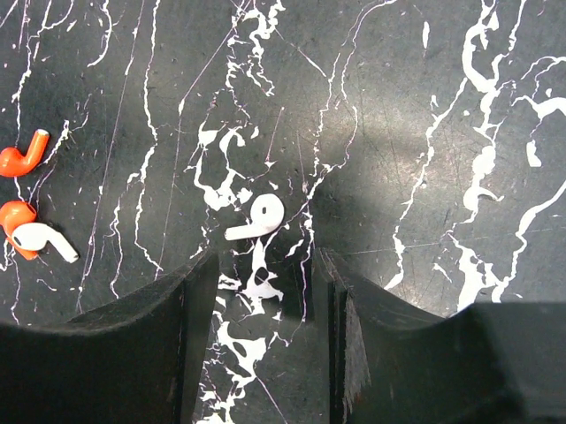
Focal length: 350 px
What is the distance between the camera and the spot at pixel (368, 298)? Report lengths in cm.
Roughly 8.8 centimetres.
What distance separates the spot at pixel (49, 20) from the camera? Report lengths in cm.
Close to 17.5 centimetres.
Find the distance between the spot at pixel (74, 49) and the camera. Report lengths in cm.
The spot at pixel (74, 49) sits about 17.5 centimetres away.
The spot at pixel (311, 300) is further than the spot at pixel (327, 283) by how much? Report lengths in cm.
Close to 6.6 centimetres.
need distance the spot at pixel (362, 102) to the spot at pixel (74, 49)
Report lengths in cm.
approx 14.7 centimetres
